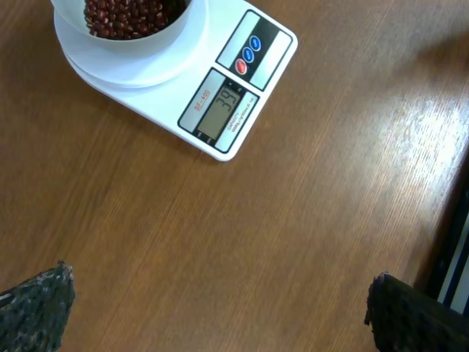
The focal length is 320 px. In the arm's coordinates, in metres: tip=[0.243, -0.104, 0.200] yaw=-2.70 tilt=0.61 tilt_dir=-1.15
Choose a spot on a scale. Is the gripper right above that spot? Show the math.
Scale: pixel (196, 82)
Spot straight below the gripper: (221, 246)
Error right in the picture ~ -0.026 m
Error up in the picture ~ 0.155 m
Picture right, in the arm's axes = (cos(yaw), sin(yaw)) = (cos(-2.70), sin(-2.70)) = (-0.904, -0.427)
Picture up, in the arm's axes = (-sin(yaw), cos(yaw)) = (0.427, -0.904)
Move = error right * picture right + error up * picture up = -0.026 * (-0.904, -0.427) + 0.155 * (0.427, -0.904) = (0.090, -0.129) m
Target = tip + move = (0.243, -0.104) + (0.090, -0.129) = (0.333, -0.233) m
Length of the move = sqrt(0.090**2 + (-0.129)**2) = 0.157 m
Lined up (within 0.02 m)? 0.157 >= 0.02, so no
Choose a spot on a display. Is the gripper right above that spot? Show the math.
Display: pixel (224, 104)
Spot straight below the gripper: (221, 246)
Error right in the picture ~ 0.000 m
Error up in the picture ~ 0.136 m
Picture right, in the arm's axes = (cos(yaw), sin(yaw)) = (cos(-2.70), sin(-2.70)) = (-0.904, -0.427)
Picture up, in the arm's axes = (-sin(yaw), cos(yaw)) = (0.427, -0.904)
Move = error right * picture right + error up * picture up = 0.000 * (-0.904, -0.427) + 0.136 * (0.427, -0.904) = (0.058, -0.123) m
Target = tip + move = (0.243, -0.104) + (0.058, -0.123) = (0.301, -0.227) m
Length of the move = sqrt(0.058**2 + (-0.123)**2) = 0.136 m
Lined up (within 0.02 m)? 0.136 >= 0.02, so no
